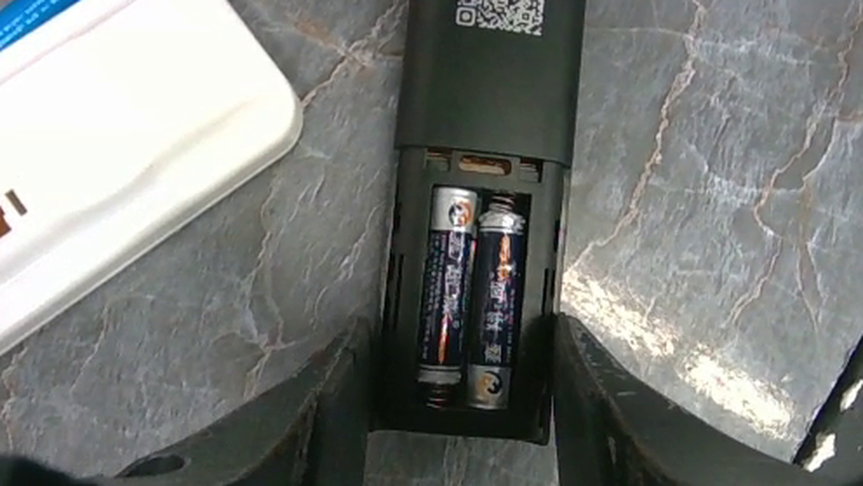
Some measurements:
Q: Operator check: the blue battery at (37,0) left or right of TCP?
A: left
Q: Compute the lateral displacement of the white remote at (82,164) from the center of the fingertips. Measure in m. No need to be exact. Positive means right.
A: -0.07
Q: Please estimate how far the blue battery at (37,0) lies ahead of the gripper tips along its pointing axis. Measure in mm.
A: 50
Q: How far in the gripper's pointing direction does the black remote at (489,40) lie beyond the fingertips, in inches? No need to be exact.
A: 2
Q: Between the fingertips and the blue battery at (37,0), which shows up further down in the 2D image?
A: The fingertips.
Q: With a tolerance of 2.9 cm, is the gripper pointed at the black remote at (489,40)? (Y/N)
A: N.
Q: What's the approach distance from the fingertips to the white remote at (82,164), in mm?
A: 16
